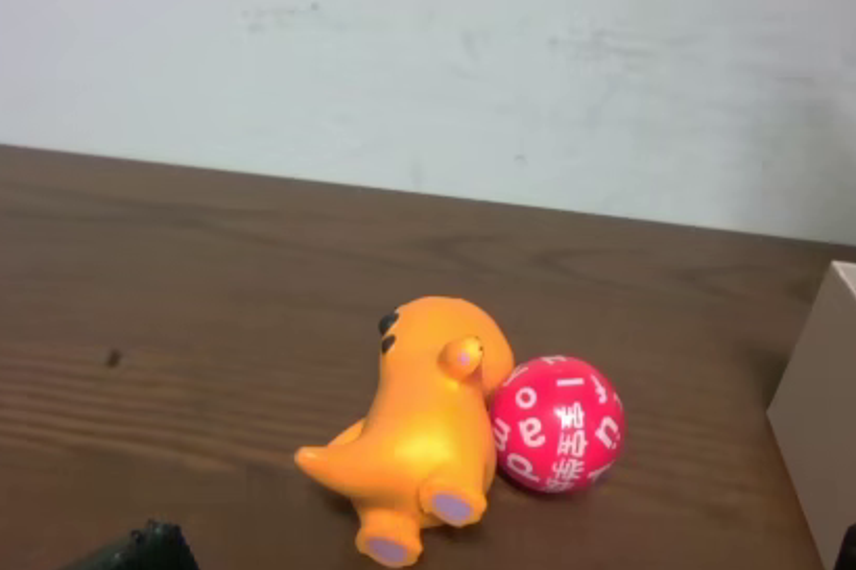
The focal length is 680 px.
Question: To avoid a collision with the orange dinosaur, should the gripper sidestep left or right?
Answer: right

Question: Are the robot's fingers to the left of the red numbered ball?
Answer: yep

